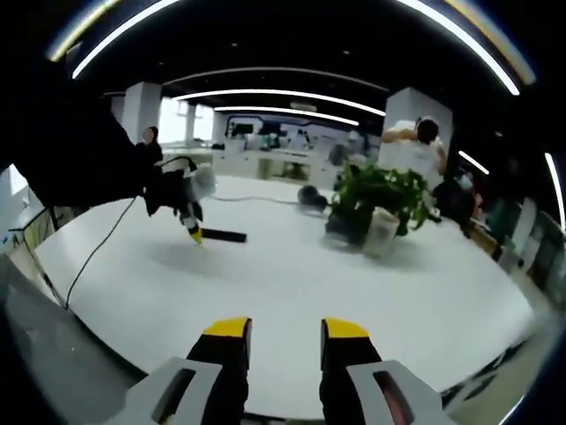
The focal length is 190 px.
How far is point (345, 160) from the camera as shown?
115.24 inches

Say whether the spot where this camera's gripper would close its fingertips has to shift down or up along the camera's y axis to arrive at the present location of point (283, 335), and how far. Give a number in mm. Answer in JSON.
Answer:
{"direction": "down", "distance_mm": 114}

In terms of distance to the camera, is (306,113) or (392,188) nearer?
(392,188)

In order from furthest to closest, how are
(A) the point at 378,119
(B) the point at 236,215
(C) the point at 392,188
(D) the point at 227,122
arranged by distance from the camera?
1. (D) the point at 227,122
2. (A) the point at 378,119
3. (B) the point at 236,215
4. (C) the point at 392,188

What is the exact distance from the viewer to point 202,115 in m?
4.184

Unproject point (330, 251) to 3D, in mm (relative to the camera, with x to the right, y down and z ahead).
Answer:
(130, 63, 515)

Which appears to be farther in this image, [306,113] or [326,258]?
[306,113]

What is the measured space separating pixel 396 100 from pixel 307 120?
8.217 feet

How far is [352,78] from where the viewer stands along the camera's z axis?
246.7 cm

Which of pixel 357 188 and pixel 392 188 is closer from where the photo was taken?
pixel 392 188

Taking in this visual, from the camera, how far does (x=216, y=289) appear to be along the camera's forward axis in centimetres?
33.3

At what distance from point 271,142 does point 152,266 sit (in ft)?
12.703

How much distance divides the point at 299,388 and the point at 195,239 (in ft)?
1.296

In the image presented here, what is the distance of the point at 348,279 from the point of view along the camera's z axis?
41.0 cm

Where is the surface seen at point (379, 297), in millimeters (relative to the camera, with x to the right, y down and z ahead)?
(212, 153, 356)

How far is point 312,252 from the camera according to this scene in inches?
19.54

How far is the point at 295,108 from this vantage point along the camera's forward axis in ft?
13.496

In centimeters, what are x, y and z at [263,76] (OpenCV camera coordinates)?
(-45.9, -334.2, 310.0)

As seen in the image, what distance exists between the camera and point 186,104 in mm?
3680

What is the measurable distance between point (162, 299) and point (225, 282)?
13.7 centimetres

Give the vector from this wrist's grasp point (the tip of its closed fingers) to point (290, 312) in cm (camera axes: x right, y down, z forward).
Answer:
(0.0, 9.3, 18.3)

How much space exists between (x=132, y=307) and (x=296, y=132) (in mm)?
4943

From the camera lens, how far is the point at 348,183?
1.869 feet

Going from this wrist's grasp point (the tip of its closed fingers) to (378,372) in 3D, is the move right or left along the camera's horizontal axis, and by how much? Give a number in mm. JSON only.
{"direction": "right", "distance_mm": 26}

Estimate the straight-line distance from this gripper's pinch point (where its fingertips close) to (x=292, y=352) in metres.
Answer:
0.170

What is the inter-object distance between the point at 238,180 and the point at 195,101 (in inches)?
184.74

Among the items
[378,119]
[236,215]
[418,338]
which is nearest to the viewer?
[418,338]
